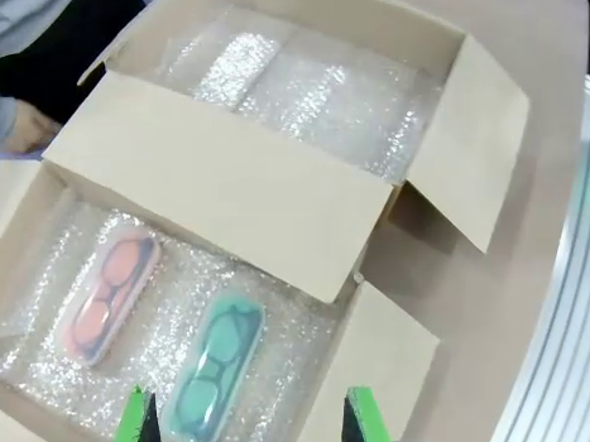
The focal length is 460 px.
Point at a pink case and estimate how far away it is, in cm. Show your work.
Pixel: (109, 296)
Opposite edges: (76, 358), (144, 234)
Apparent size = √((144 - 76)² + (358 - 234)²) = 141 px
Physical size ≈ 16.3 cm
Distance = focal length × physical size / apparent size = 460 × 16.3 / 141 = 53.2 cm
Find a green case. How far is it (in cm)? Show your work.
Pixel: (216, 371)
Opposite edges: (192, 360), (240, 382)
Apparent size = √((240 - 192)² + (382 - 360)²) = 53 px
Physical size ≈ 5.5 cm
Distance = focal length × physical size / apparent size = 460 × 5.5 / 53 = 47.7 cm
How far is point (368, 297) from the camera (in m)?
0.371
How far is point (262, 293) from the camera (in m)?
0.490
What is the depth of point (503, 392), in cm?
42.9
